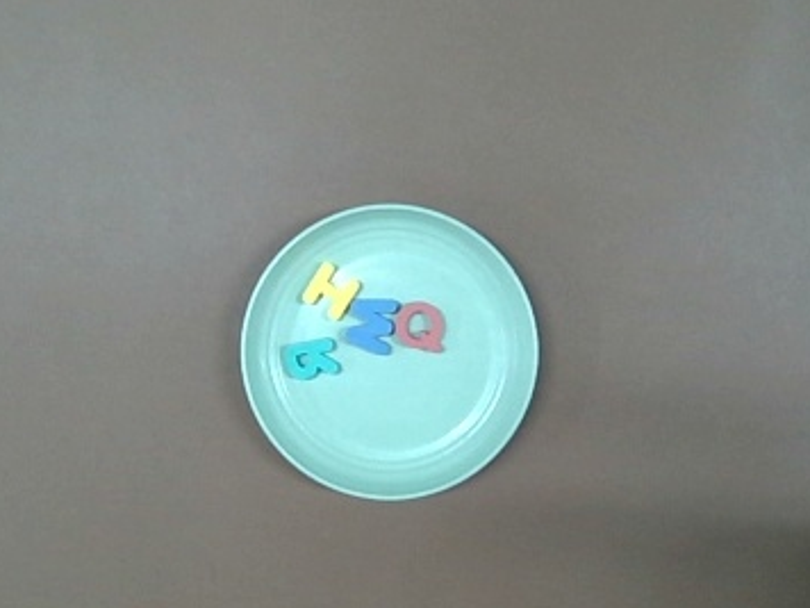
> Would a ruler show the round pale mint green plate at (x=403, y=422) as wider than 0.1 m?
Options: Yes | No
Yes
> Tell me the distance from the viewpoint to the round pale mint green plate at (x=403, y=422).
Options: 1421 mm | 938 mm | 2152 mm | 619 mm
619 mm
